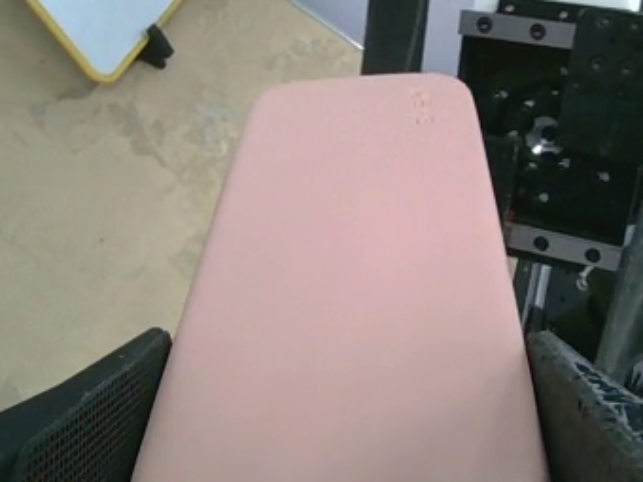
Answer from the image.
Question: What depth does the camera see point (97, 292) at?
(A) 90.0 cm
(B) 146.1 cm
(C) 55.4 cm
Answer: C

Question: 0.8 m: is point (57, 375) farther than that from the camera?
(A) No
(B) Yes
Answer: A

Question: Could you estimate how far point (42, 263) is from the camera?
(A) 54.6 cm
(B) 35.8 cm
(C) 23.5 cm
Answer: A

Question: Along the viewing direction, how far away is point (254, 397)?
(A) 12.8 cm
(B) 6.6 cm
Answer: A

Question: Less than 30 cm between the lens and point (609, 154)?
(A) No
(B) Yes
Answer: B

